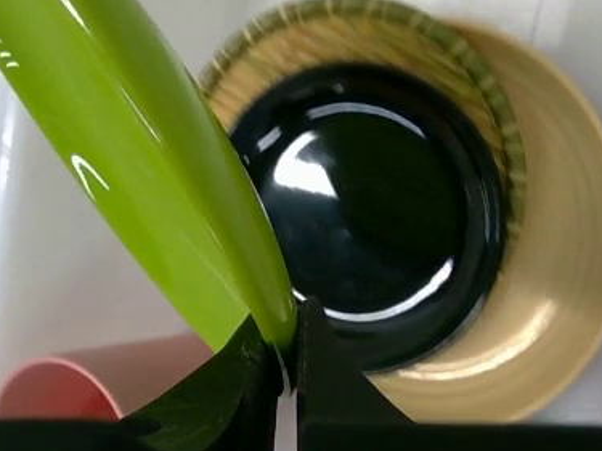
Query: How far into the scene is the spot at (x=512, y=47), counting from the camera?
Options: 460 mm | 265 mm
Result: 265 mm
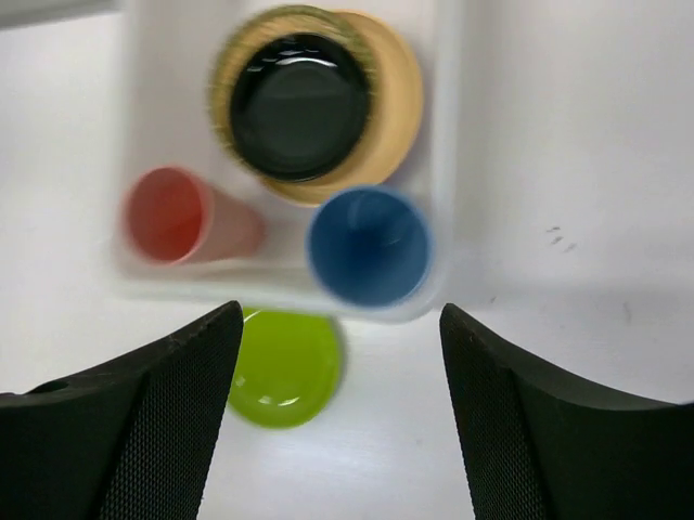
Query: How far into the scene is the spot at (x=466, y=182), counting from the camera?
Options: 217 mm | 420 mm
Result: 420 mm
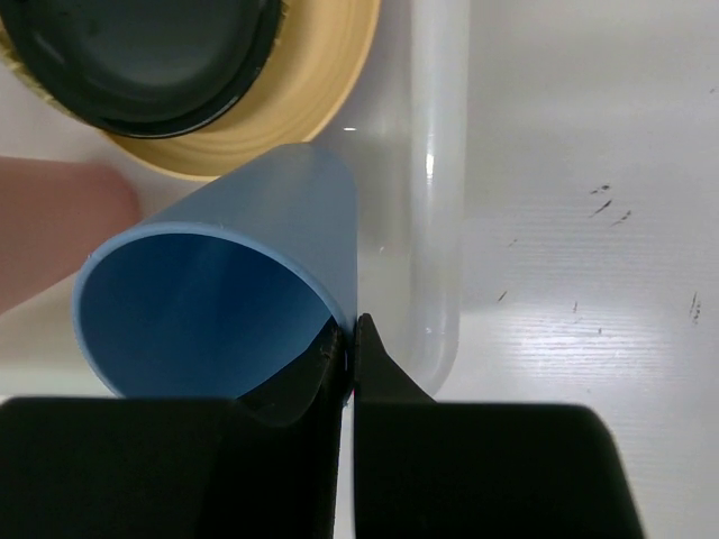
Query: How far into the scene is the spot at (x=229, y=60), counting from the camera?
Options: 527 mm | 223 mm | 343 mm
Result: 223 mm
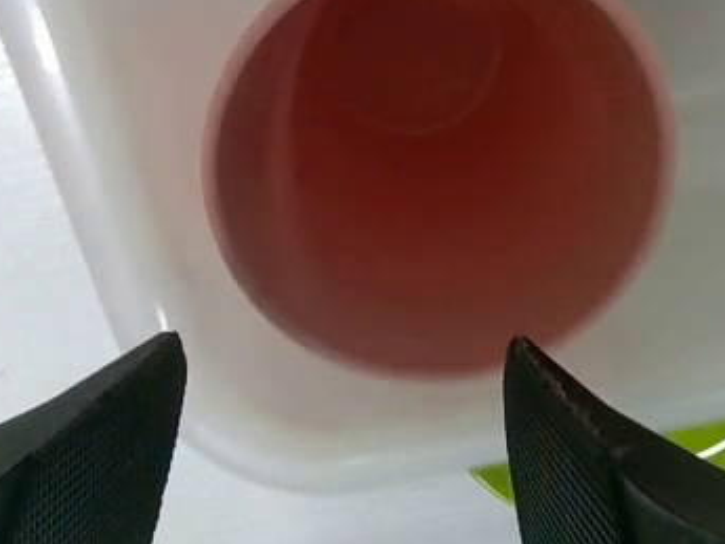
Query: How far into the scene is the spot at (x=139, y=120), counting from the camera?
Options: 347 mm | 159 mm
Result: 159 mm
